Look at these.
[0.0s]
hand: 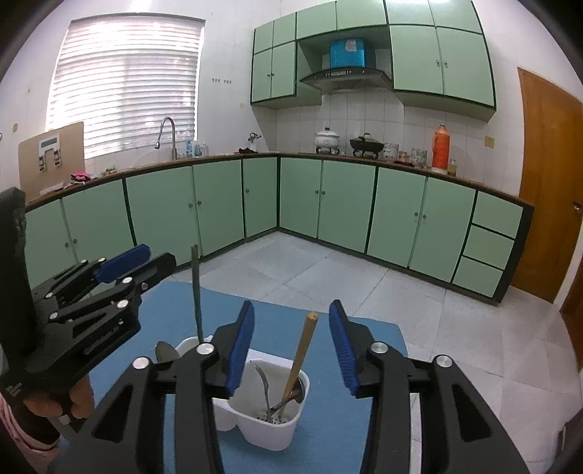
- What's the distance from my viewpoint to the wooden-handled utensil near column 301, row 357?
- About 5.6 in.
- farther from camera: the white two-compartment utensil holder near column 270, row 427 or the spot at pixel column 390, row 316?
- The spot at pixel column 390, row 316, by depth.
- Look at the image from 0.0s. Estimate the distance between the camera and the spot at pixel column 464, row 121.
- Around 49.3 in.
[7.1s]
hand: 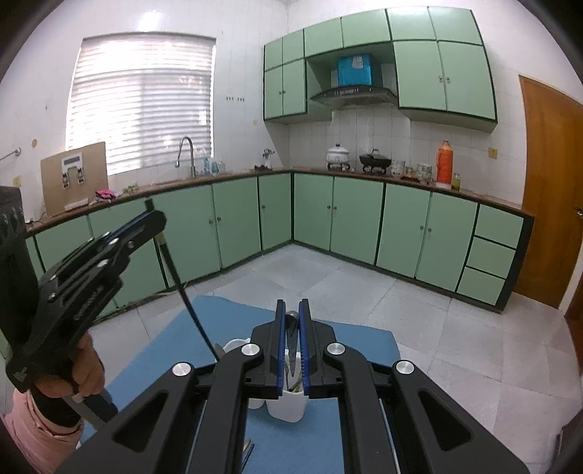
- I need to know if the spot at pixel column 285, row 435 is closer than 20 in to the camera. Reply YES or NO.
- YES
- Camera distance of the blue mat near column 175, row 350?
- It's roughly 18.0 in from the lens.
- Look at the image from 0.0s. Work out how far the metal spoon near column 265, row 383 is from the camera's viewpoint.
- I'd say 7.7 in.
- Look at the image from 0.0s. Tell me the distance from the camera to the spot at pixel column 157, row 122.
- It's roughly 57.0 in from the lens.
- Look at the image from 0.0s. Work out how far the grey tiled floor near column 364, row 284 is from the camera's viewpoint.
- 57.3 in from the camera.
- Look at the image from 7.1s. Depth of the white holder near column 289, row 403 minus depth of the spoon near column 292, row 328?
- My estimate is 6.2 in.
